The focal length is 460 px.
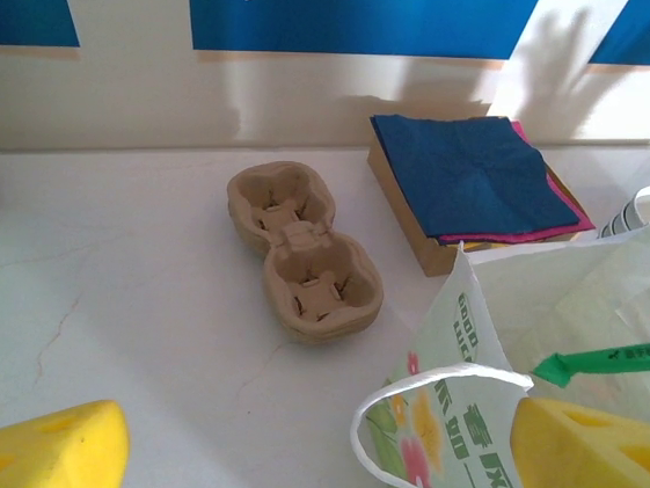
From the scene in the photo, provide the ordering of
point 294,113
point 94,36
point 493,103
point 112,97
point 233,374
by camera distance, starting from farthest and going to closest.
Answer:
point 493,103 > point 294,113 > point 112,97 > point 94,36 > point 233,374

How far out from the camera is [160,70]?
54.6 cm

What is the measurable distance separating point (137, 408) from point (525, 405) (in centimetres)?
38.7

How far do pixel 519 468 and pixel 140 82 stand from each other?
1.922 ft

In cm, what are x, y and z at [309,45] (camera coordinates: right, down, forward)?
(-1.9, -24.2, 55.9)

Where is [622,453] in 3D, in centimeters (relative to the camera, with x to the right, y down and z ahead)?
(4.4, 3.1, 6.8)

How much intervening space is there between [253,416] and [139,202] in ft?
0.967

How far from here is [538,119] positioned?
0.726 m

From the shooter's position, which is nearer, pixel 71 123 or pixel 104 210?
pixel 104 210

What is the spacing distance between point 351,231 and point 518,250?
1.120ft

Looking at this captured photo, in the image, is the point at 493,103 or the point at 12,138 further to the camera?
the point at 493,103

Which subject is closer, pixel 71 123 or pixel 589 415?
pixel 589 415

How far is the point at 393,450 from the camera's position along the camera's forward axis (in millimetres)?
362

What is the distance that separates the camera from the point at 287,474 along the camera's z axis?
1.252 ft

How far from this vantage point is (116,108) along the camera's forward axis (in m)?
0.574

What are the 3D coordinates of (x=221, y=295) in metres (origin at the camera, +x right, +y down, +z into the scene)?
(-0.110, 0.054, 0.481)

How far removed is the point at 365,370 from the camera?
17.81 inches

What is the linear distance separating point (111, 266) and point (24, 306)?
3.53 inches

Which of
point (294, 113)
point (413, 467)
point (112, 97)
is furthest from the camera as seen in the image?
point (294, 113)

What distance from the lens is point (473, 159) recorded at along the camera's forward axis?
579mm

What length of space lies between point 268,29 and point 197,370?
38.9 cm

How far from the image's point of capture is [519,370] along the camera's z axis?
1.214ft

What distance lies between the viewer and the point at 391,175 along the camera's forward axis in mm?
581
